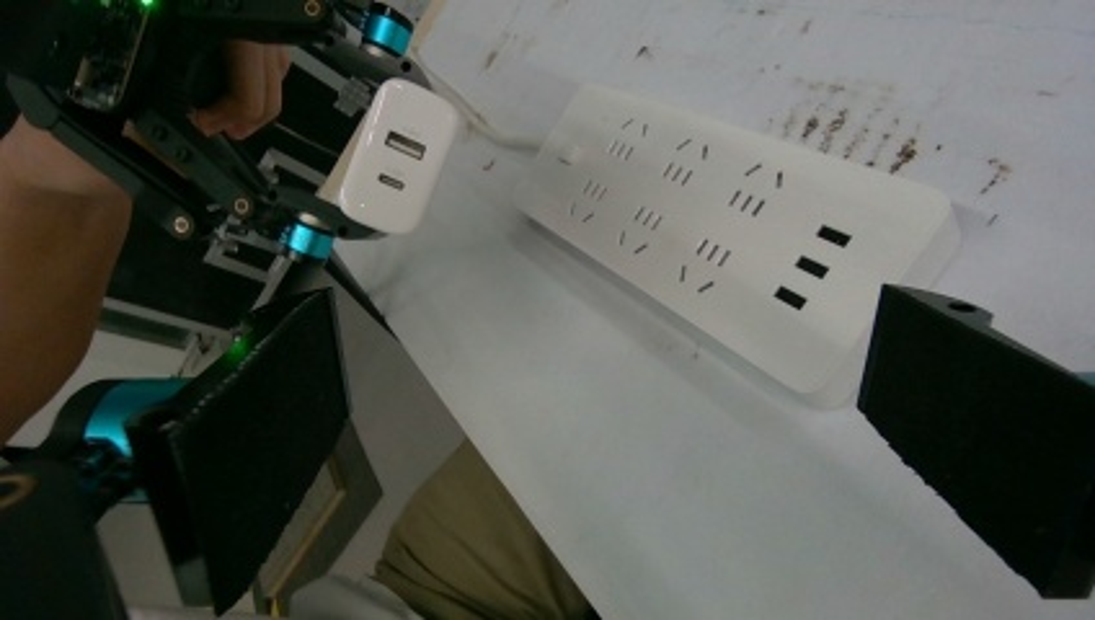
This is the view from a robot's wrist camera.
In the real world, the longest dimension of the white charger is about 4.7 centimetres.
